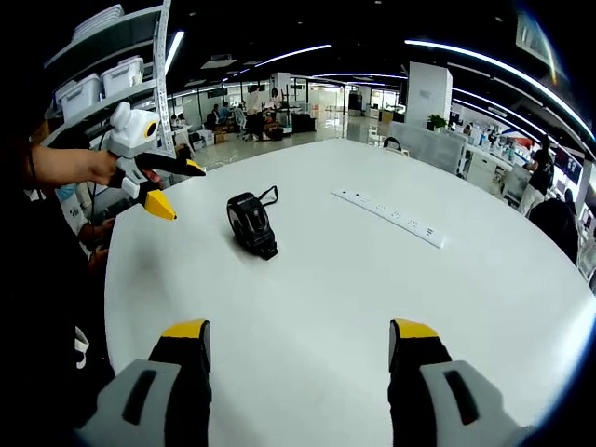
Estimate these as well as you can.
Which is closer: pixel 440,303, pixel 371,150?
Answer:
pixel 440,303
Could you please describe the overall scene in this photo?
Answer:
A white tabletop fills most of the view, with a few items resting on it and gripper jaws with yellow tips at the bottom edge. On the left, someone's hand holds another white and black device with yellow tips. Behind the table is a large office with a dark ceiling, long strip lights, and several people and workstations.
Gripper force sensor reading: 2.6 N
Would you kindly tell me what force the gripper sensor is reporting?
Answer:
The gripper force sensor is reporting 2.6 N.
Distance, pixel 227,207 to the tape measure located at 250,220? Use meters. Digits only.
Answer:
0.07
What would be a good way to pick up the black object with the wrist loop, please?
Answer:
Grip its body gently, avoiding the loop.
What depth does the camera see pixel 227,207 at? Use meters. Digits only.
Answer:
0.32
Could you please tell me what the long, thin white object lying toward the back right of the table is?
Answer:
It appears to be a power strip with several sockets.
